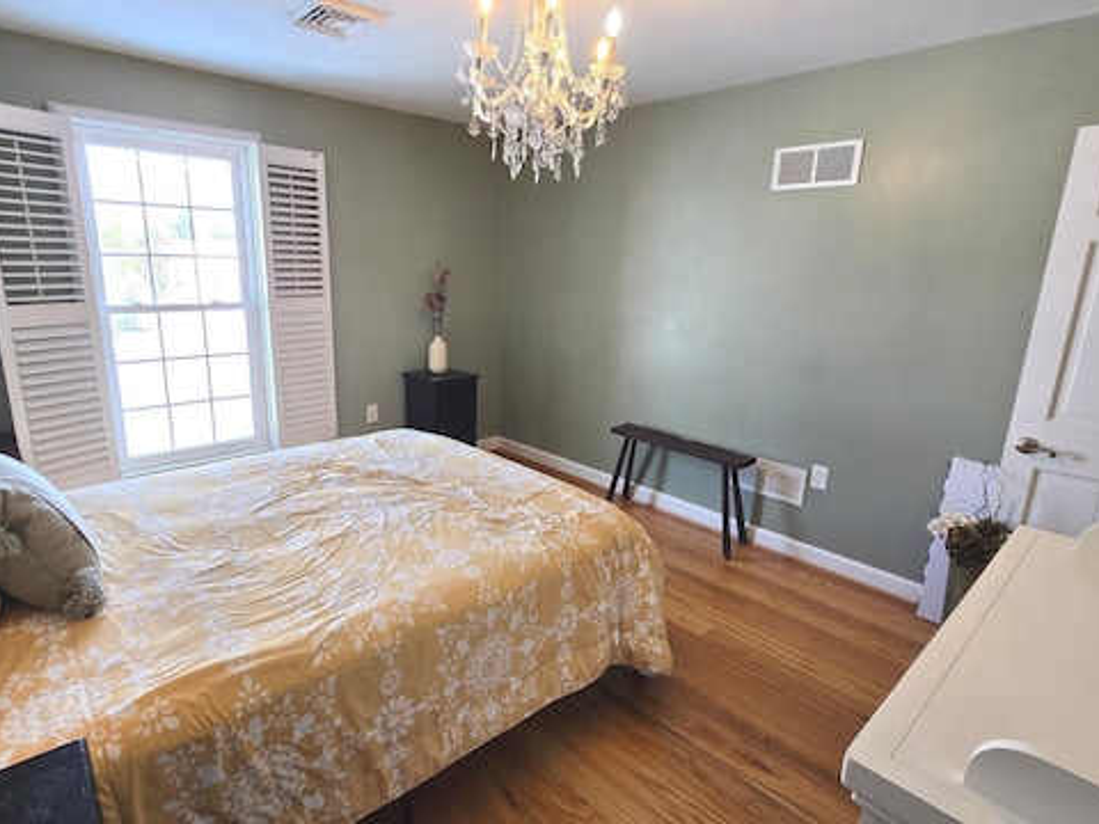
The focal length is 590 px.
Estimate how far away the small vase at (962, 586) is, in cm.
233.4
